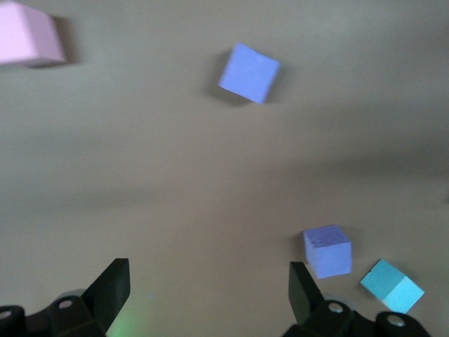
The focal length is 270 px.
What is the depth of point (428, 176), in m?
0.47
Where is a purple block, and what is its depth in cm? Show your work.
Pixel: (327, 246)
Edges: (324, 227), (333, 275)
Apparent size = √((333 - 324)² + (275 - 227)²) = 49 px
True size ≈ 8.1 cm
Distance = focal length × true size / apparent size = 270 × 8.1 / 49 = 44.6 cm
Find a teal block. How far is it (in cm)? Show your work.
Pixel: (391, 287)
Edges: (380, 300), (404, 274)
Apparent size = √((404 - 380)² + (300 - 274)²) = 35 px
True size ≈ 6.5 cm
Distance = focal length × true size / apparent size = 270 × 6.5 / 35 = 50.1 cm
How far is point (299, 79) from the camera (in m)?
0.41
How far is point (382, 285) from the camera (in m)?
0.50
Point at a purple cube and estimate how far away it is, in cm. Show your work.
Pixel: (250, 73)
Edges: (227, 63), (270, 83)
Apparent size = √((270 - 227)² + (83 - 63)²) = 47 px
True size ≈ 6.1 cm
Distance = focal length × true size / apparent size = 270 × 6.1 / 47 = 35.0 cm
